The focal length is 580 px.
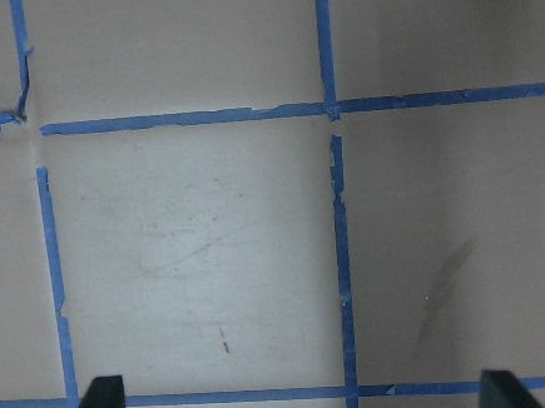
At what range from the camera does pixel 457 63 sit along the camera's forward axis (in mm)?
446

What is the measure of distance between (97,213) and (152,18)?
0.537 ft

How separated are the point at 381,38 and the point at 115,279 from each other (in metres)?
0.290

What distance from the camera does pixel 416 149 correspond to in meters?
0.459

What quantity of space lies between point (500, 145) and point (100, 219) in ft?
1.064

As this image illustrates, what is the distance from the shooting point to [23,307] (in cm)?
49.1

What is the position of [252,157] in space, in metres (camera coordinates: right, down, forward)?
(-0.016, -0.038, 0.463)

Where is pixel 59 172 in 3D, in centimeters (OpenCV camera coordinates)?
(-17.4, -2.6, 46.9)

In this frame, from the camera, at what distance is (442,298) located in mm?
480

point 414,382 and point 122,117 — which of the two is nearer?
point 122,117

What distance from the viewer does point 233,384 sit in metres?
0.499

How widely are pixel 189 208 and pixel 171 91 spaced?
0.311ft

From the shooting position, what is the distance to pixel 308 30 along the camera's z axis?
1.456 ft

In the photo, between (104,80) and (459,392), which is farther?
(459,392)

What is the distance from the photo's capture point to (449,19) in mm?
440

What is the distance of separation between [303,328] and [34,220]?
241mm

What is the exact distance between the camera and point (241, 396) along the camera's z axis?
50.0cm

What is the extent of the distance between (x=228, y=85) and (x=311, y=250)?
0.149 meters

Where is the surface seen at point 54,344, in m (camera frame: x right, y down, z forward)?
(-0.187, 0.121, 0.496)

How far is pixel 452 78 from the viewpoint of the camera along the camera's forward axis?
0.448m
